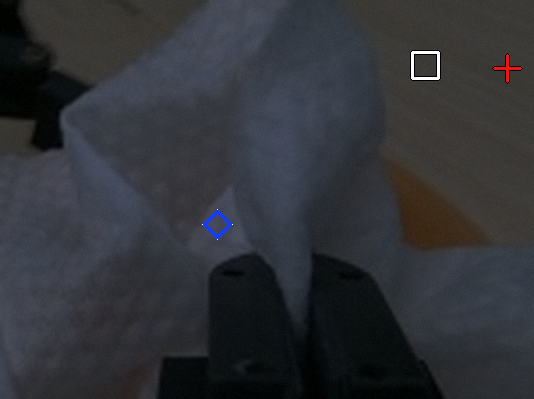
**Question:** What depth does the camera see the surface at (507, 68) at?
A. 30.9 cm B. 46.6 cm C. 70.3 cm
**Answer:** A.

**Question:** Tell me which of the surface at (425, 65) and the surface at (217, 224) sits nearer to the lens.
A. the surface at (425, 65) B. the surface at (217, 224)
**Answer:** B.

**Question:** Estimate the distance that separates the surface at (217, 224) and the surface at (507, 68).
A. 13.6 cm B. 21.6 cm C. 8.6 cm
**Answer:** B.

